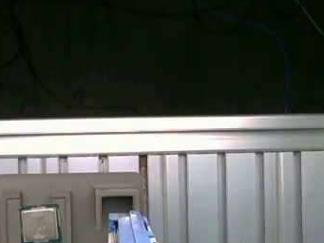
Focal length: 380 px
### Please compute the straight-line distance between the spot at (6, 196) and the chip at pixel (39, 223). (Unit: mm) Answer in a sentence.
Between the spot at (6, 196) and the chip at pixel (39, 223), the distance is 40 mm.

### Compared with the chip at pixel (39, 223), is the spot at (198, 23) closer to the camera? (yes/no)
no

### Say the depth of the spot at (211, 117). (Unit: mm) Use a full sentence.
The distance from the camera to the spot at (211, 117) comes out to 388 mm.

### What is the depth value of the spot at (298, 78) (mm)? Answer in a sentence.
The camera sees the spot at (298, 78) at a depth of 1319 mm.

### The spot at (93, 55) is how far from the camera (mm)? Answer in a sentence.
The estimated depth of the spot at (93, 55) from the camera is 1192 mm.

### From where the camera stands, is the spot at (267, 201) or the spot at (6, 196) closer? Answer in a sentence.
Of the spot at (267, 201) and the spot at (6, 196), the lower depth value goes to the spot at (6, 196).

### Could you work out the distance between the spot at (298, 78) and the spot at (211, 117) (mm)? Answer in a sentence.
Going straight from the spot at (298, 78) to the spot at (211, 117) covers 1023 mm.

